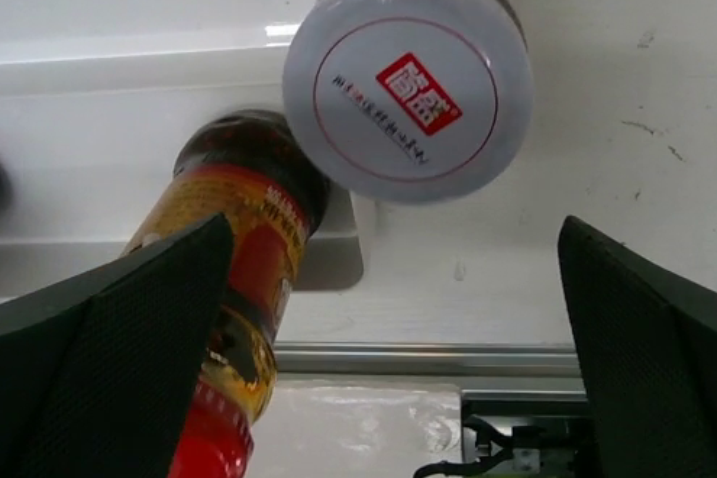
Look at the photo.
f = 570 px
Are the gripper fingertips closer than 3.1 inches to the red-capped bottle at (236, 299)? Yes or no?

Yes

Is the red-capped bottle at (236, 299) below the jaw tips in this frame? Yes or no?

Yes

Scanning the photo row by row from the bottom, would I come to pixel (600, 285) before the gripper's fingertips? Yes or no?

Yes

